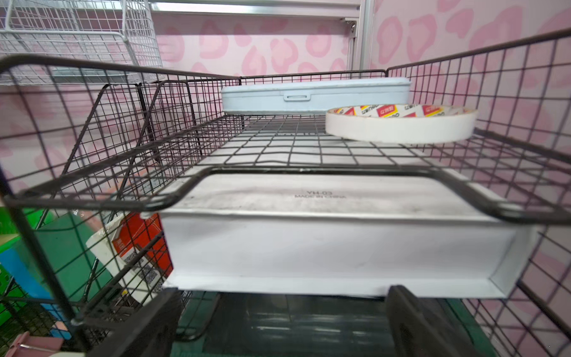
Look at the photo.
Of the white box located at (324,251) and the spot at pixel (465,46), the shallower in depth is the white box located at (324,251).
Ranking the spot at pixel (396,235) and the tape roll located at (400,129) by depth, the farther comes out as the tape roll located at (400,129).
From the lens, the spot at pixel (288,105) is about 0.271 meters away.
Of the spot at pixel (141,334) and the spot at pixel (304,8), the camera is closer to the spot at pixel (141,334).
Comparing the spot at pixel (296,2) with the spot at pixel (433,315), the nearer to the camera is the spot at pixel (433,315).
The estimated distance from the spot at pixel (396,235) to the white box located at (324,251) is 0.034 meters.
